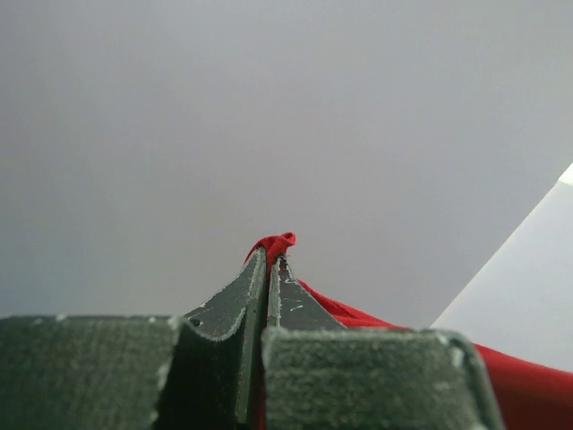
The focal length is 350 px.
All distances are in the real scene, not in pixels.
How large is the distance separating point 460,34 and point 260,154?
0.438 metres

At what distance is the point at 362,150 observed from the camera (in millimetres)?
705

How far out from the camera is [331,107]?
0.646m

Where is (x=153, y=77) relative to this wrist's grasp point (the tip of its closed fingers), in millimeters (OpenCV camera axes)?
(-202, -238, 400)

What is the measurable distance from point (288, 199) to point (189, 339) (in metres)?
0.672

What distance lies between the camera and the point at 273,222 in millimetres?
726

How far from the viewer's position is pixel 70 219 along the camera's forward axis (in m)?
0.612

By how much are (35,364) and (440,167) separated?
2.767 ft

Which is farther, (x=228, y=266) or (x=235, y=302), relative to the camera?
(x=228, y=266)

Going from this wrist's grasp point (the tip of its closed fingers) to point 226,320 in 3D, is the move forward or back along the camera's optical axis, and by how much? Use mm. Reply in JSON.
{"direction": "back", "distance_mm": 73}

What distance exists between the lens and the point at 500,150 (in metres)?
0.802

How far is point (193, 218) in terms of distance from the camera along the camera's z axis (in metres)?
0.674

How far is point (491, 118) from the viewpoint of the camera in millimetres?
756

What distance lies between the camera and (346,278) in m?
0.853

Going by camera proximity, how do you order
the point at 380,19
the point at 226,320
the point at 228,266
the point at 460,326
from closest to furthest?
the point at 226,320
the point at 380,19
the point at 228,266
the point at 460,326

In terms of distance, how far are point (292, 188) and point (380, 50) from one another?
29.7 centimetres

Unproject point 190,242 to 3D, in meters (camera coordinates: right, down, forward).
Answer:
(-0.188, 0.050, 0.696)

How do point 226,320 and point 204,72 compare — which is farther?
point 204,72

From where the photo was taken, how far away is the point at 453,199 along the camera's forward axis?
2.725 ft

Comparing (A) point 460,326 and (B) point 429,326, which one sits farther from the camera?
(B) point 429,326

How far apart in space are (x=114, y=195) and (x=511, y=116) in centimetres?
83.8

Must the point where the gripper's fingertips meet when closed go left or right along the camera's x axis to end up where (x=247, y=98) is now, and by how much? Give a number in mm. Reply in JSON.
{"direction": "left", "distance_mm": 59}

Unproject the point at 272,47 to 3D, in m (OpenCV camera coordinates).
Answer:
(-0.021, -0.280, 0.574)

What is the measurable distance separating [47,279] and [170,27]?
50.4 cm

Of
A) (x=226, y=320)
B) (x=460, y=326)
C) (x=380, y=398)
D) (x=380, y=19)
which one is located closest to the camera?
(x=380, y=398)

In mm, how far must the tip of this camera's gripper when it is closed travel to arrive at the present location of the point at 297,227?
599

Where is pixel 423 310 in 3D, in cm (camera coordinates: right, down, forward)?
(39.2, 26.5, 99.2)
